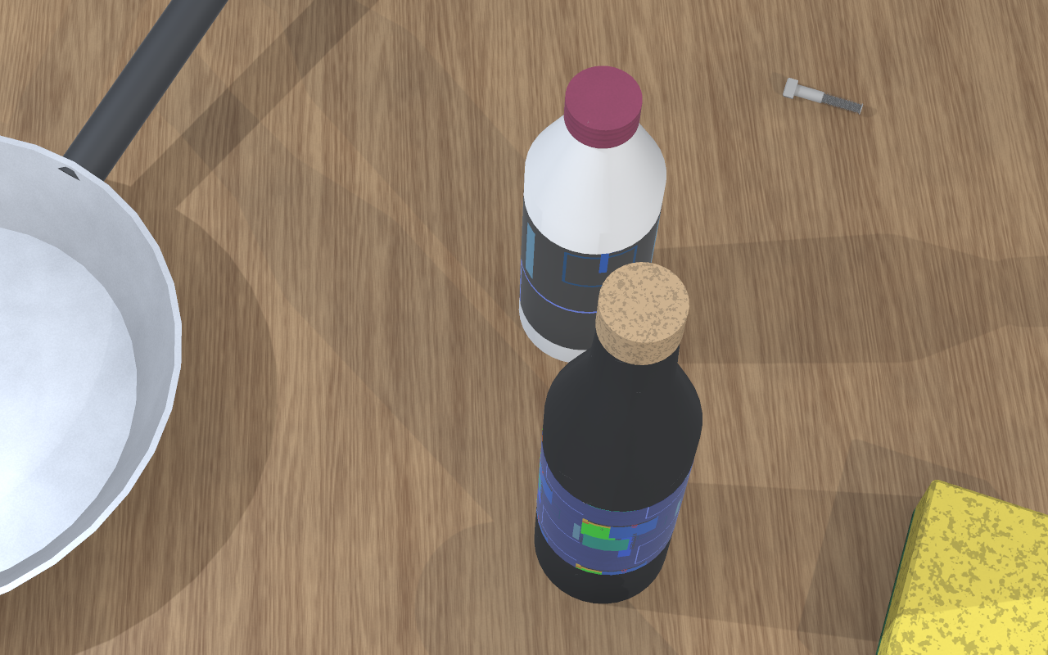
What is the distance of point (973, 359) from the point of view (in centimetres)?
82.5

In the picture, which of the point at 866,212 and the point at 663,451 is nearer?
the point at 663,451

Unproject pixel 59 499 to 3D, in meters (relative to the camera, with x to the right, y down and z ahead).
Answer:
(-0.208, 0.077, 0.779)

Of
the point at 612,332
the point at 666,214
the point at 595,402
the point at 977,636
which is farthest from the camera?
the point at 666,214

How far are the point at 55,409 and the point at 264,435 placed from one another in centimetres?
9.7

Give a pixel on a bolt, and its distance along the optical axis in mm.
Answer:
(818, 96), 882 mm

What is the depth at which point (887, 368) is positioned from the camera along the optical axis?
822 millimetres

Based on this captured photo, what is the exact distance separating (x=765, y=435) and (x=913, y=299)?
0.105 metres

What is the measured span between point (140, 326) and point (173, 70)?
125 millimetres

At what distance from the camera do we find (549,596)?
76.8cm

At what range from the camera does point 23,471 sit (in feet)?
2.574

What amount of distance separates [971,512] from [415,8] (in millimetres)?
385

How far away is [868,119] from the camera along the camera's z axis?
34.83 inches

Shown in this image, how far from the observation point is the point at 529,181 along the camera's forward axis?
71.6 centimetres

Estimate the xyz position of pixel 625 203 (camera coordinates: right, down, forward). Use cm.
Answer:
(4.1, -5.0, 70.2)

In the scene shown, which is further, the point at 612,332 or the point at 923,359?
the point at 923,359

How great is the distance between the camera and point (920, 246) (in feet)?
2.795

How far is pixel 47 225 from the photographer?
83.2cm
